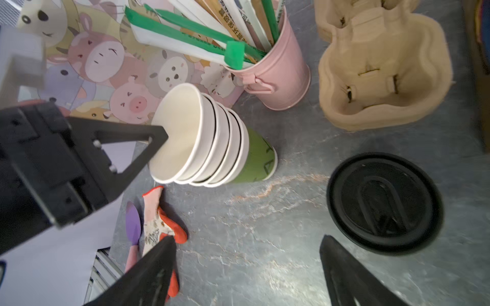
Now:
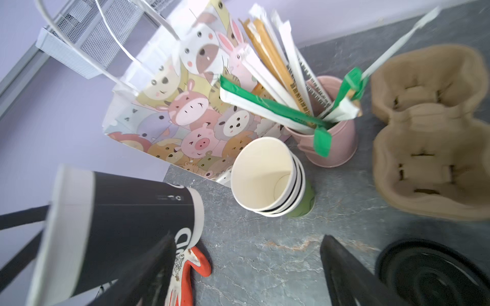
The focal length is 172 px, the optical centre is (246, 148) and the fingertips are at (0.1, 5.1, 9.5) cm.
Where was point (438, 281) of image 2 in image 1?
[378, 186]
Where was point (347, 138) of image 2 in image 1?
[294, 69]
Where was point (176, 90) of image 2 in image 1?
[67, 30]
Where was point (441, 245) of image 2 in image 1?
[382, 153]
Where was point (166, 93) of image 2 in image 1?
[53, 36]
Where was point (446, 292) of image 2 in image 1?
[385, 193]
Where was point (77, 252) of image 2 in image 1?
out of view
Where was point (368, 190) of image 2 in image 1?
[322, 123]
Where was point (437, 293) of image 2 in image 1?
[378, 198]
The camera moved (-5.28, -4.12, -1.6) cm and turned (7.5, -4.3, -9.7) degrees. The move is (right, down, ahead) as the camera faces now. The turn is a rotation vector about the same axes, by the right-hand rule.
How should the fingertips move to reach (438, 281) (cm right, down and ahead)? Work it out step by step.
Match in image 1: (378, 186)
Lens distortion: small
With the camera's turn undone = (378, 186) rotated by (-7.5, 4.3, 9.7) degrees = (396, 240)
Shift in x = 396 − 438 = -42 px
Pixels from centre = 396 − 246 = 150 px
Depth = (focal length × move right − pixels from centre × move ahead) / shift = (172 × (-5.28) − 150 × (-1.6)) / (-42) = (-908.16 − (-240)) / (-42) = -668.16 / (-42) = 15.9 cm
Right of the camera ≈ 17.8 cm
Down from the camera ≈ 11.6 cm
Offset = (right, down, depth) − fingertips = (17.8, 11.6, 15.9) − (0.1, 5.1, 9.5) = (17.7, 6.5, 6.4) cm
Would the fingertips close on that exact spot? no
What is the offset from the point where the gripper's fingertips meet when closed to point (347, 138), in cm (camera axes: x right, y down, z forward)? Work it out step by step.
Match in image 1: (294, 69)
Lens distortion: small, but non-square pixels can throw off triangulation
Estimated depth ≈ 24.2 cm
Right of the camera = (x − centre x) × depth / focal length = (347 − 246) × 24.2 / 172 = 14.2 cm
Down from the camera = (y − centre y) × depth / focal length = (138 − 148) × 24.2 / 172 = -1.4 cm
Offset = (right, down, depth) − fingertips = (14.2, -1.4, 24.2) − (0.1, 5.1, 9.5) = (14.1, -6.5, 14.7) cm
Would the fingertips close on that exact spot? no
